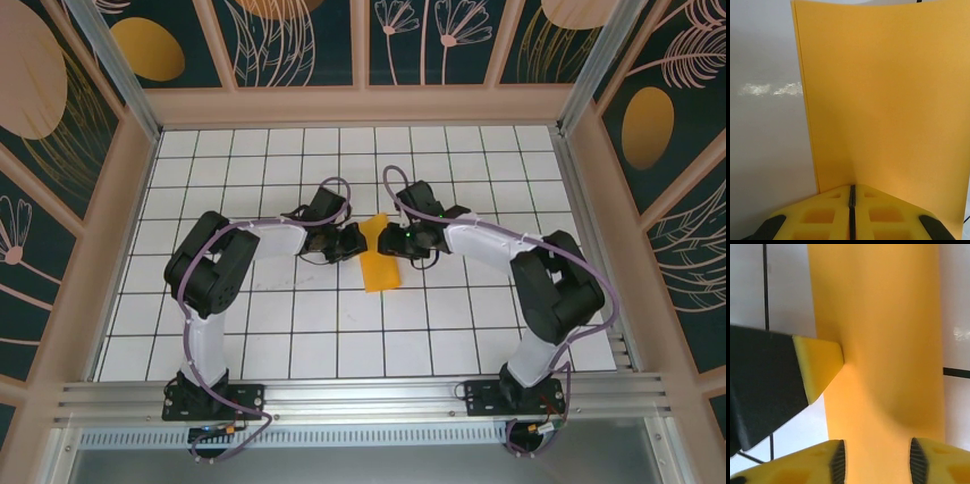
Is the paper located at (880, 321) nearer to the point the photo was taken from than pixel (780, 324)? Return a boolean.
true
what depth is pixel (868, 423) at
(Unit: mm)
That's 151 mm.
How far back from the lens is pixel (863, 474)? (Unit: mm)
It's 159 mm away.
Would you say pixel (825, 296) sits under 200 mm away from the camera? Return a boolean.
true
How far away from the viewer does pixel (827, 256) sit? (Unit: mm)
148 mm from the camera.
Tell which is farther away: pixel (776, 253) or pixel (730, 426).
Pixel (776, 253).
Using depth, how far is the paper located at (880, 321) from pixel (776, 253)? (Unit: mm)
Approximately 90 mm.
